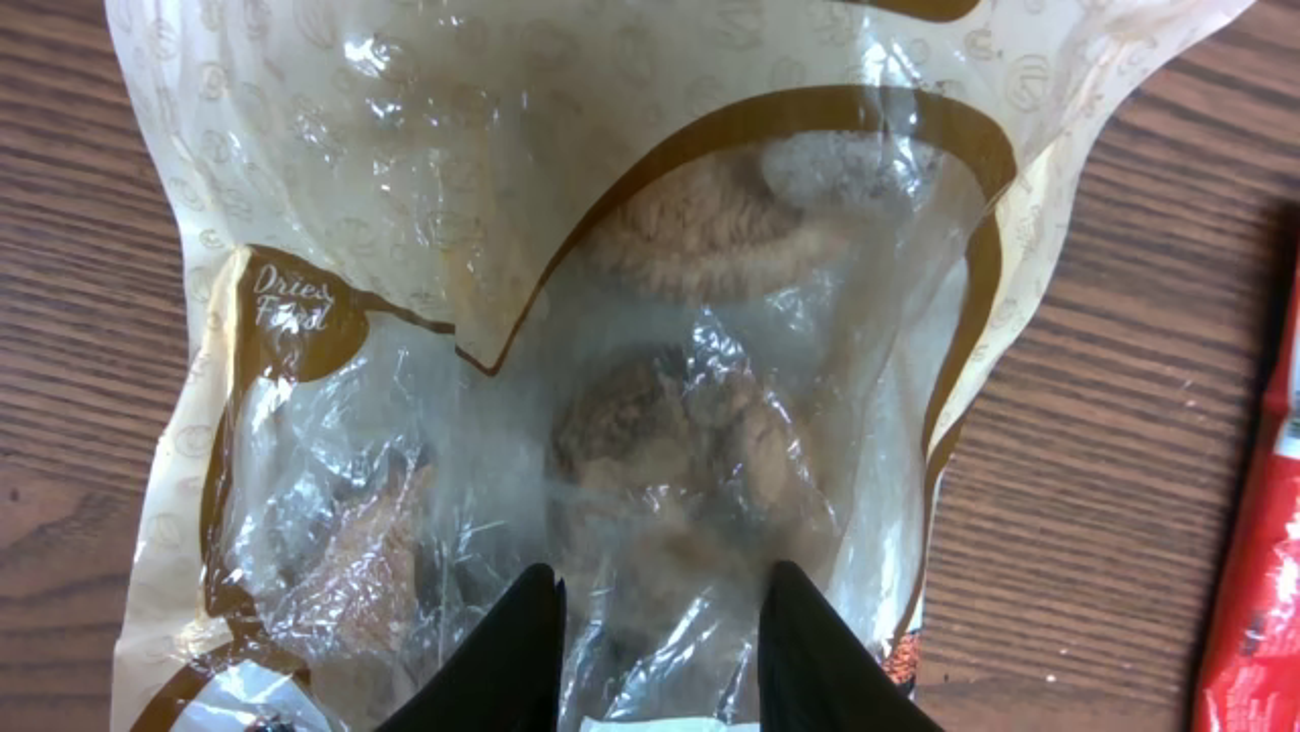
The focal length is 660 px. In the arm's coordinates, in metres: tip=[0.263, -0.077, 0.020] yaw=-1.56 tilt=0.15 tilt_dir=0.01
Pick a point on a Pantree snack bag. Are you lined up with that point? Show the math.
Pantree snack bag: at (624, 245)
Spot straight below the gripper: (647, 507)
Error right in the picture ≈ -0.003 m
Error up in the picture ≈ 0.048 m
Picture right, in the arm's axes = (cos(yaw), sin(yaw)) = (cos(-1.56), sin(-1.56)) = (0.011, -1.000)
Picture up, in the arm's axes = (-sin(yaw), cos(yaw)) = (1.000, 0.011)
Move = error right × picture right + error up × picture up = -0.003 × (0.011, -1.000) + 0.048 × (1.000, 0.011) = (0.048, 0.004) m
Target = tip + move = (0.263, -0.077) + (0.048, 0.004) = (0.311, -0.073) m
Distance to move = √(0.048² + 0.004²) = 0.048 m
Lined up (within 0.02 m)? 0.048 ≥ 0.02, so no
